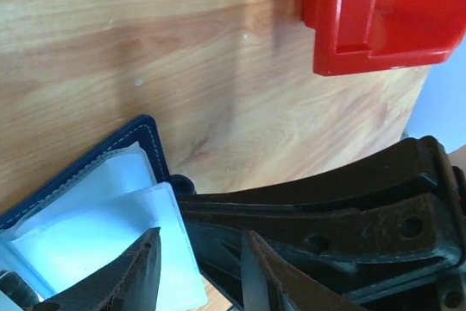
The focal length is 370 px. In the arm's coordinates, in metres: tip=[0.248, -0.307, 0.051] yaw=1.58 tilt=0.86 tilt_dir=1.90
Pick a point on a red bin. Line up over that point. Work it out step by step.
Red bin: pixel (391, 23)
Where the gripper would land: (175, 218)
Gap right in the image ≈ 0.158 m
Gap up in the image ≈ 0.055 m
Image right, in the arm's axes = (cos(yaw), sin(yaw)) = (cos(1.58), sin(1.58)) = (-0.009, 1.000)
Image up, in the arm's axes = (-sin(yaw), cos(yaw)) = (-1.000, -0.009)
Move = gap right · image right + gap up · image up = 0.158 · (-0.009, 1.000) + 0.055 · (-1.000, -0.009) = (-0.056, 0.158) m
Target = tip + move = (0.248, -0.307) + (-0.056, 0.158) = (0.192, -0.149) m
Distance to move = √((-0.056)² + 0.158²) = 0.168 m
Lined up to begin with (within 0.02 m)? 0.168 ≥ 0.02, so no
